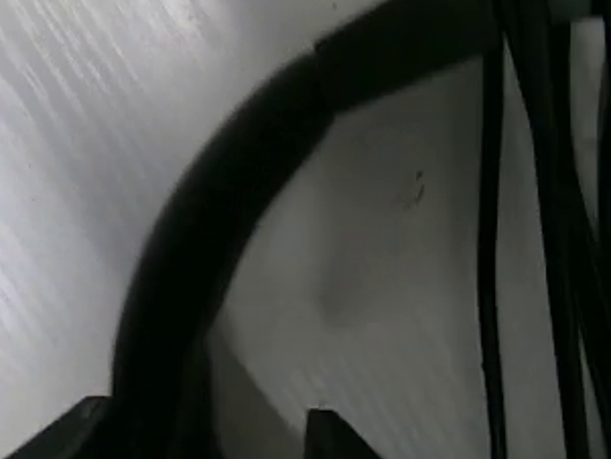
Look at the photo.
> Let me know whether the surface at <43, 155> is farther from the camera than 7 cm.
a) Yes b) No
a) Yes
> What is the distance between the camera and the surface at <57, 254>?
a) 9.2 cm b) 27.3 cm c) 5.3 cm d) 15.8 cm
d) 15.8 cm
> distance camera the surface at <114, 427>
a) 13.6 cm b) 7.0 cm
a) 13.6 cm
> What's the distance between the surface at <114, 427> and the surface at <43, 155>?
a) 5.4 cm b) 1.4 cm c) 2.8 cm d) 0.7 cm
a) 5.4 cm
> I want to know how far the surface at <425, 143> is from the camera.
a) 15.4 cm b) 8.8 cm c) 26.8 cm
a) 15.4 cm
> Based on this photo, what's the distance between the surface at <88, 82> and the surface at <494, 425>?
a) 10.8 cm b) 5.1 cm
a) 10.8 cm
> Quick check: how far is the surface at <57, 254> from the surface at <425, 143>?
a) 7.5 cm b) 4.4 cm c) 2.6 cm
a) 7.5 cm
